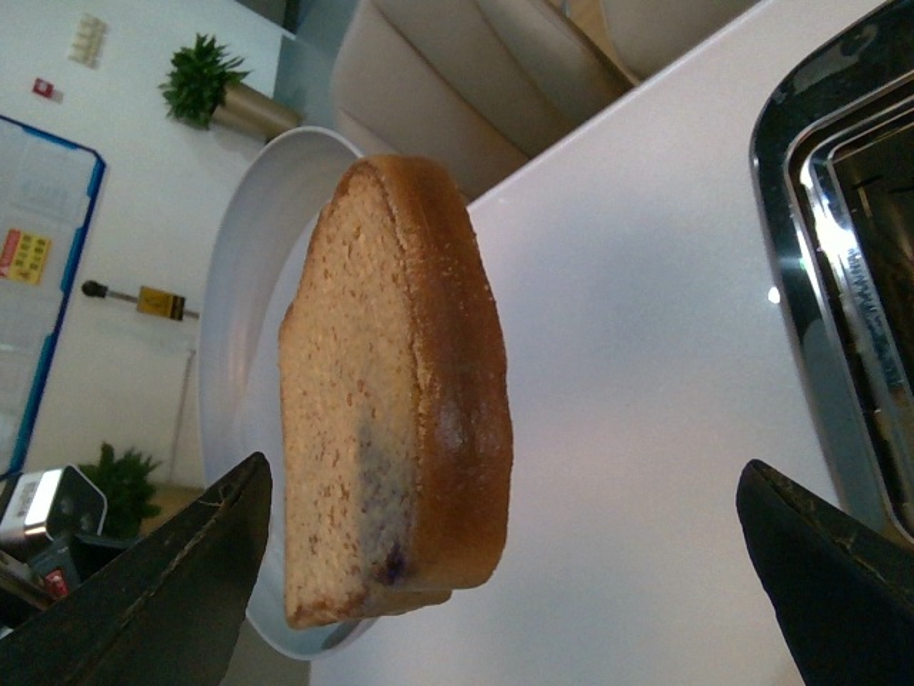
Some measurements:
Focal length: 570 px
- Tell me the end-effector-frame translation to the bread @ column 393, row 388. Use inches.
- Left by 0.8 inches / up by 0.3 inches / forward by 0.6 inches
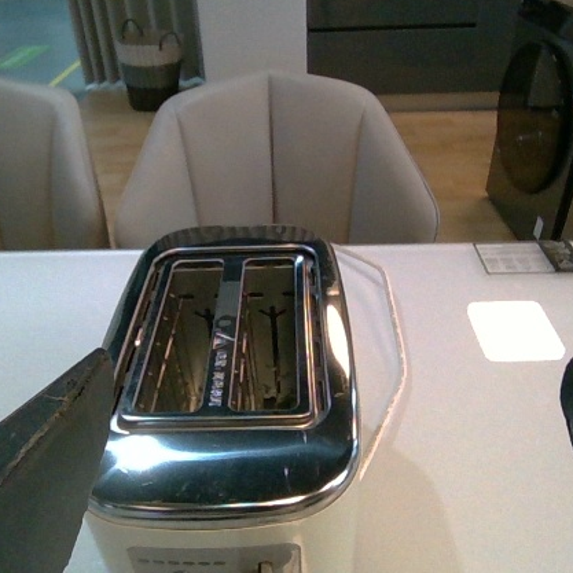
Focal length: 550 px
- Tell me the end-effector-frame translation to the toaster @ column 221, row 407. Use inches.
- Left by 1.8 inches / down by 5.9 inches / forward by 5.4 inches
